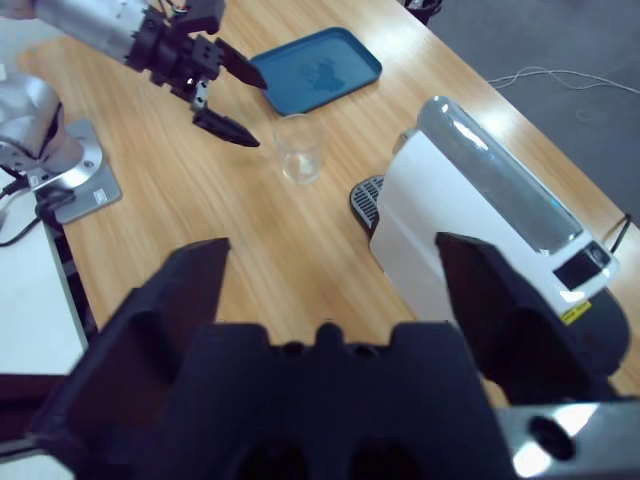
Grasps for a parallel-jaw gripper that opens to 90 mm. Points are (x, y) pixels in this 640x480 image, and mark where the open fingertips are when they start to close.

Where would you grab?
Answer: [[274, 157], [326, 162]]

